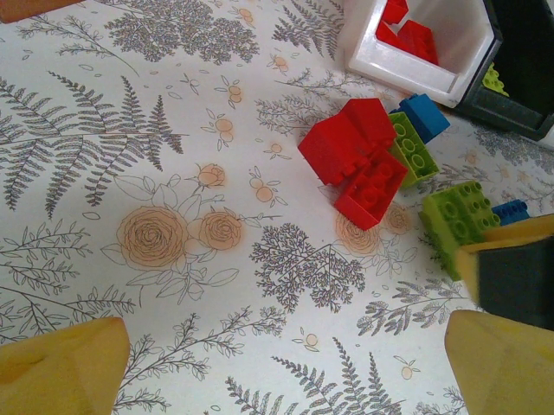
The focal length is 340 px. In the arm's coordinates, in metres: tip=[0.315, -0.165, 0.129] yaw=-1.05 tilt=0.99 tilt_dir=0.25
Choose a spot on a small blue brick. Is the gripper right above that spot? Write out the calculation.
Small blue brick: at (429, 123)
Where the gripper would land: (209, 357)
Gap right in the image ~ 0.169 m
Gap up in the image ~ 0.189 m
Image right, in the arm's axes = (cos(yaw), sin(yaw)) = (cos(-1.05), sin(-1.05)) = (0.498, -0.867)
Image up, in the arm's axes = (-sin(yaw), cos(yaw)) = (0.867, 0.498)
Move = gap right * image right + gap up * image up = 0.169 * (0.498, -0.867) + 0.189 * (0.867, 0.498) = (0.248, -0.052) m
Target = tip + move = (0.315, -0.165) + (0.248, -0.052) = (0.563, -0.217) m
Distance to move = sqrt(0.248**2 + (-0.052)**2) = 0.253 m
Lined up (within 0.02 m)? 0.253 >= 0.02, so no
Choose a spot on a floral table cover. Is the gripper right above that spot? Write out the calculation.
Floral table cover: at (166, 207)
Where the gripper would land: (209, 357)
Gap right in the image ~ -0.036 m
Gap up in the image ~ 0.086 m
Image right, in the arm's axes = (cos(yaw), sin(yaw)) = (cos(-1.05), sin(-1.05)) = (0.498, -0.867)
Image up, in the arm's axes = (-sin(yaw), cos(yaw)) = (0.867, 0.498)
Move = gap right * image right + gap up * image up = -0.036 * (0.498, -0.867) + 0.086 * (0.867, 0.498) = (0.057, 0.074) m
Target = tip + move = (0.315, -0.165) + (0.057, 0.074) = (0.372, -0.091) m
Distance to move = sqrt(0.057**2 + 0.074**2) = 0.093 m
Lined up (within 0.02 m)? 0.093 >= 0.02, so no
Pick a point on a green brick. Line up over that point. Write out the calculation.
Green brick: at (409, 149)
Where the gripper would land: (209, 357)
Gap right in the image ~ 0.154 m
Gap up in the image ~ 0.168 m
Image right, in the arm's axes = (cos(yaw), sin(yaw)) = (cos(-1.05), sin(-1.05)) = (0.498, -0.867)
Image up, in the arm's axes = (-sin(yaw), cos(yaw)) = (0.867, 0.498)
Move = gap right * image right + gap up * image up = 0.154 * (0.498, -0.867) + 0.168 * (0.867, 0.498) = (0.222, -0.050) m
Target = tip + move = (0.315, -0.165) + (0.222, -0.050) = (0.537, -0.215) m
Distance to move = sqrt(0.222**2 + (-0.050)**2) = 0.228 m
Lined up to begin with (within 0.02 m)? 0.228 >= 0.02, so no
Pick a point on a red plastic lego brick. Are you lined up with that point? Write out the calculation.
Red plastic lego brick: at (366, 198)
Where the gripper would land: (209, 357)
Gap right in the image ~ 0.103 m
Gap up in the image ~ 0.109 m
Image right, in the arm's axes = (cos(yaw), sin(yaw)) = (cos(-1.05), sin(-1.05)) = (0.498, -0.867)
Image up, in the arm's axes = (-sin(yaw), cos(yaw)) = (0.867, 0.498)
Move = gap right * image right + gap up * image up = 0.103 * (0.498, -0.867) + 0.109 * (0.867, 0.498) = (0.146, -0.035) m
Target = tip + move = (0.315, -0.165) + (0.146, -0.035) = (0.461, -0.200) m
Distance to move = sqrt(0.146**2 + (-0.035)**2) = 0.150 m
Lined up (within 0.02 m)? 0.150 >= 0.02, so no
